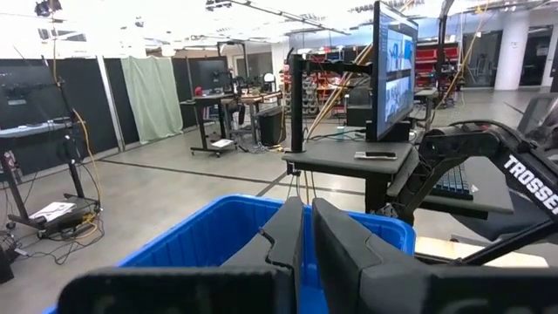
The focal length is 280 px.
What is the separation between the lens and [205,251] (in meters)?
0.627

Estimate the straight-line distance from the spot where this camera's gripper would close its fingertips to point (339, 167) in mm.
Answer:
922

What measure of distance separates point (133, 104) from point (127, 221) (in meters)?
2.903

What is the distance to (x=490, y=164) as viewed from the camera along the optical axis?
112.9cm

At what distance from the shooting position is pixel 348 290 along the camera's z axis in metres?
0.065

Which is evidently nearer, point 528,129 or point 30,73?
point 528,129

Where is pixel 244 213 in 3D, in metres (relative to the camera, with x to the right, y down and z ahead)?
(-0.089, 0.129, 0.681)

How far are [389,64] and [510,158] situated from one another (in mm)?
659

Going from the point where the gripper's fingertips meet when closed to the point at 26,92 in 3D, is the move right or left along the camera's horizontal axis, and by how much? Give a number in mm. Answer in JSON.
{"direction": "left", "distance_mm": 2181}

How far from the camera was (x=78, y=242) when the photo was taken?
2406mm

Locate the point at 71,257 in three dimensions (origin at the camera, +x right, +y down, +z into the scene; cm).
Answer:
(-165.8, 77.4, 219.9)

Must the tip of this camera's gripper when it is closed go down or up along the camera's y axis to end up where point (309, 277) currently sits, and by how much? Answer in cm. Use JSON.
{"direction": "down", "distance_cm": 23.6}

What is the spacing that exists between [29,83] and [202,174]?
1.918 metres

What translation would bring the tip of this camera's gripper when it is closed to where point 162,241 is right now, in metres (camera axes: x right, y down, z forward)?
(-0.233, 0.134, 0.418)

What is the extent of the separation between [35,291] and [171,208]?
46.83 inches

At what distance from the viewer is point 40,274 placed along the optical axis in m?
2.042

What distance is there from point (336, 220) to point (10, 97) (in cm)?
322.3

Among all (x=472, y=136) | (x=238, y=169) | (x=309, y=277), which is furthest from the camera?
(x=238, y=169)

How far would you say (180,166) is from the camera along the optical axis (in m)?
4.074

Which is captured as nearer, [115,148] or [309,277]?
[309,277]

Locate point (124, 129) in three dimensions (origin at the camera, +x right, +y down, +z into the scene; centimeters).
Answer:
(-274.0, -52.3, 488.8)

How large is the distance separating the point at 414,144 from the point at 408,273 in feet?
4.258

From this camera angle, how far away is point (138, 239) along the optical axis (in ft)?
7.815

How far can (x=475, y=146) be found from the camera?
416 mm

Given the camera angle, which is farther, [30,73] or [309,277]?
[30,73]

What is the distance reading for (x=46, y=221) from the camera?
8.339ft

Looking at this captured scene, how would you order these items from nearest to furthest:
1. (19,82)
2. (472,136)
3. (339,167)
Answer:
(472,136), (339,167), (19,82)
